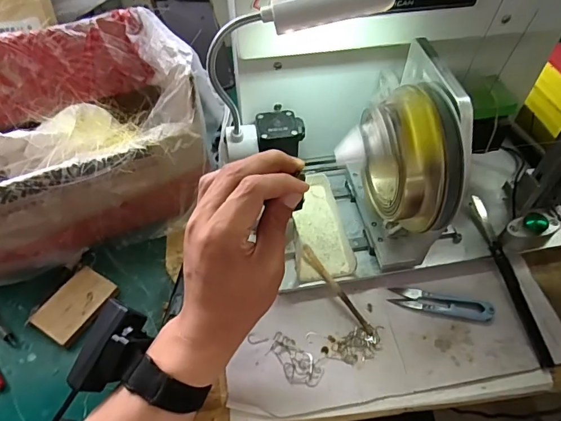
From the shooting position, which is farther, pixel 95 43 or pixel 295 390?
pixel 95 43

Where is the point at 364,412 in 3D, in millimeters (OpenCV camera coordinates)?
(74, 178, 372)

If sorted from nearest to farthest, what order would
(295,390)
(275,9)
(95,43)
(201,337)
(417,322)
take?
(275,9), (201,337), (295,390), (417,322), (95,43)

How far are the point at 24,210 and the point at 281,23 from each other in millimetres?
288

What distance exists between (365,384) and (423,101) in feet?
0.83

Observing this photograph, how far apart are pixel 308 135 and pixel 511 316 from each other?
28.3 cm

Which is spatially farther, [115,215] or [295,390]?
[115,215]

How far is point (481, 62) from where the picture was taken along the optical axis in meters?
0.40

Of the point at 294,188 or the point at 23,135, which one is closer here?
the point at 294,188

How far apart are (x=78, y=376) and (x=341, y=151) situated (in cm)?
26.8

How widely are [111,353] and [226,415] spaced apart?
11.6 centimetres

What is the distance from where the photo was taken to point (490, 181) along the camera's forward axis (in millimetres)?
508

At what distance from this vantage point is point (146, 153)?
1.346ft

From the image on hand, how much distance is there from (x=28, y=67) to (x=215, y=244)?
0.32 meters

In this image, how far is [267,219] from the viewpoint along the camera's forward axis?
0.33 meters

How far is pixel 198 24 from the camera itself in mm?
574

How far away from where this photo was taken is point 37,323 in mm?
409

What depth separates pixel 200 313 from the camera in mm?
313

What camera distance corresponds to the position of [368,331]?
408mm

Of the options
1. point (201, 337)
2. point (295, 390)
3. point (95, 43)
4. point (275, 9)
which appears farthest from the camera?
point (95, 43)

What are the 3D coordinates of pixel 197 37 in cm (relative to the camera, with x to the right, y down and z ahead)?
(-11.2, -23.4, 57.2)

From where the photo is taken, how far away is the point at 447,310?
423 mm

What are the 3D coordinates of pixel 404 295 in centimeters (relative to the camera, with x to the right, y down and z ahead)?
(12.7, 8.8, 43.4)
